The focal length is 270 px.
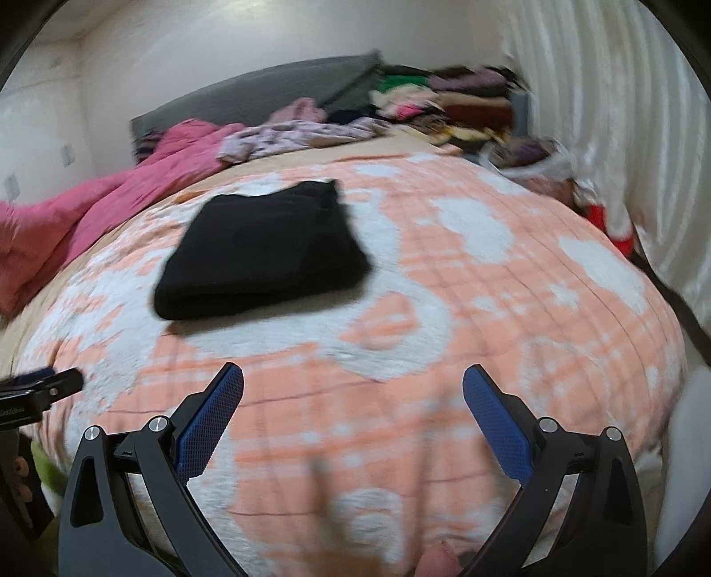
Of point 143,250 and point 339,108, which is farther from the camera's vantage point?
point 339,108

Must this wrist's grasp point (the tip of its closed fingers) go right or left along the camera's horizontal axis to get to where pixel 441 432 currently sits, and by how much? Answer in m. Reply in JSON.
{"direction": "right", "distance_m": 0.048}

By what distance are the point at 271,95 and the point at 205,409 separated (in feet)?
7.312

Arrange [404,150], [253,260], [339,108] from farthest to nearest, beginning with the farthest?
[339,108]
[404,150]
[253,260]

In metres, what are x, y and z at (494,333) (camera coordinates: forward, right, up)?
(0.174, 0.100, -0.030)

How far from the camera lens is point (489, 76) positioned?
1.233m

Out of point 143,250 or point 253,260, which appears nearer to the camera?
point 253,260

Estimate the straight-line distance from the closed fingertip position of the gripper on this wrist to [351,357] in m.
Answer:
0.052

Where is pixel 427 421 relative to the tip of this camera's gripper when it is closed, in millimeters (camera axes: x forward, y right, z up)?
(10, 41, -38)

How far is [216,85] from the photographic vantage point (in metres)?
1.505

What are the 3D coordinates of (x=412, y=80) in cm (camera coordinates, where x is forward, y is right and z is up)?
(134.7, 38.1, 137.2)

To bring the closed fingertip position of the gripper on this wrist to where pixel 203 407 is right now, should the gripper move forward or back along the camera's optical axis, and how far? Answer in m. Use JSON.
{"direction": "back", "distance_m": 0.054}

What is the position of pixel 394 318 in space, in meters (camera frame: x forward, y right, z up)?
(0.199, 0.030, -0.020)

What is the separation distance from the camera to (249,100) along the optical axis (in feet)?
5.219

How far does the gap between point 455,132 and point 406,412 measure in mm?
1707

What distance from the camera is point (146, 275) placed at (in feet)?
1.024

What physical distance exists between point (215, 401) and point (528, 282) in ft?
0.841

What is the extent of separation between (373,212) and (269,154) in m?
0.824

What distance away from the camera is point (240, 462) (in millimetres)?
135

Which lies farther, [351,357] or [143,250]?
[143,250]

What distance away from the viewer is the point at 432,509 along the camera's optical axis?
104mm

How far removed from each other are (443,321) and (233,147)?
1.102 metres

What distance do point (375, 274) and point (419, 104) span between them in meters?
1.629

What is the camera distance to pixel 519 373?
0.485ft

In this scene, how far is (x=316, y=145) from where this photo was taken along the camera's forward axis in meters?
0.929

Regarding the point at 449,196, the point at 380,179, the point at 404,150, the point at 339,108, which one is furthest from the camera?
the point at 339,108

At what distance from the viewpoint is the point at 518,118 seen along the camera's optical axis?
4.205ft
